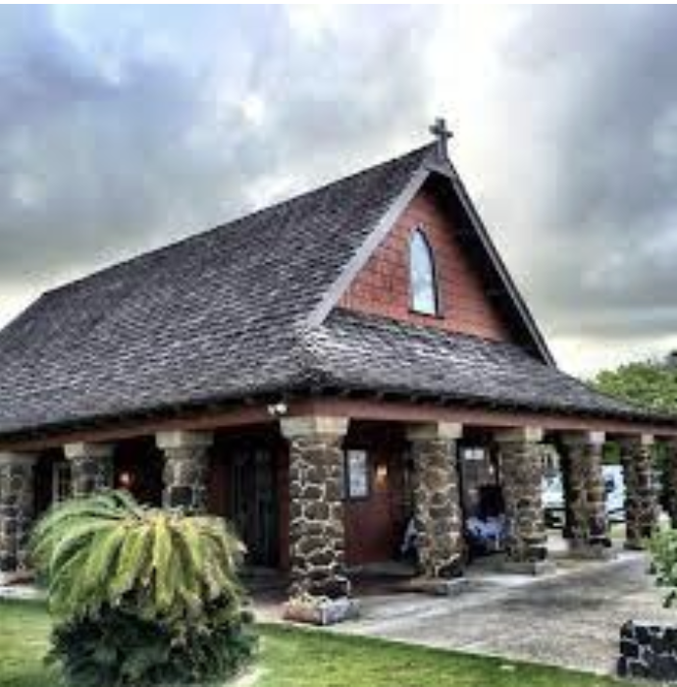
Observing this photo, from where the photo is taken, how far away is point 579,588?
14766mm

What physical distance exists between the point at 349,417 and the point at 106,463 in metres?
6.35

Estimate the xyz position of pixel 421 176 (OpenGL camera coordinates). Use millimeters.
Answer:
(1591, 3210, -17484)

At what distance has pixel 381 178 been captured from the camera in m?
18.3

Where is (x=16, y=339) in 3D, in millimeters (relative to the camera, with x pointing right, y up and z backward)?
(-9102, 125, -25734)

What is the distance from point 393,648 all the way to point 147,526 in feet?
11.5

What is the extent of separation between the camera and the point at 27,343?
79.8ft

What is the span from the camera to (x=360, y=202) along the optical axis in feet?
58.2

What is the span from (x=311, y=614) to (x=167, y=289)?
34.1ft

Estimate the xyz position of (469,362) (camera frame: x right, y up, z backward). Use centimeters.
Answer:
(249, -36, -1731)

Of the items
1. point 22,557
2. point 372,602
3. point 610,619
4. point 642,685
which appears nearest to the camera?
point 642,685

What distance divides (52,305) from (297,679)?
2015 centimetres

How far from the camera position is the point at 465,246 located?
64.3ft

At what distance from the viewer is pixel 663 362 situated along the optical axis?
235 ft

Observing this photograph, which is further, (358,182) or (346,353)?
(358,182)

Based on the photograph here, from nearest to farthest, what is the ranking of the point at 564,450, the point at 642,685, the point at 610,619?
the point at 642,685, the point at 610,619, the point at 564,450

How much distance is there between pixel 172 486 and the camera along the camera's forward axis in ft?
47.9

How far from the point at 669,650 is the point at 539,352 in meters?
12.7

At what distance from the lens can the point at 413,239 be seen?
703 inches

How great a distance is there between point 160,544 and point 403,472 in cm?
1342

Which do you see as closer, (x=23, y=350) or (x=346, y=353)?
(x=346, y=353)

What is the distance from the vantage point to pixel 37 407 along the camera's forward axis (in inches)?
727

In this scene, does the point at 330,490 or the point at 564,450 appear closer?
the point at 330,490
